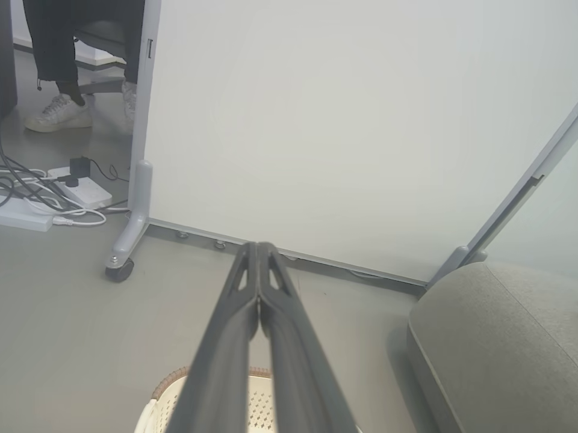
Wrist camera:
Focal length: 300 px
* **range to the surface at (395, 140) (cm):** 73.6
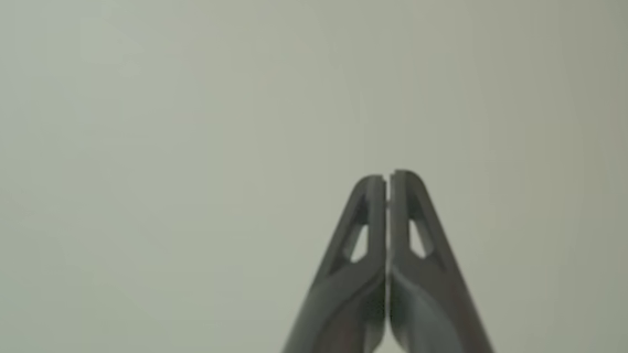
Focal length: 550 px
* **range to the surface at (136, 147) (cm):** 75.4
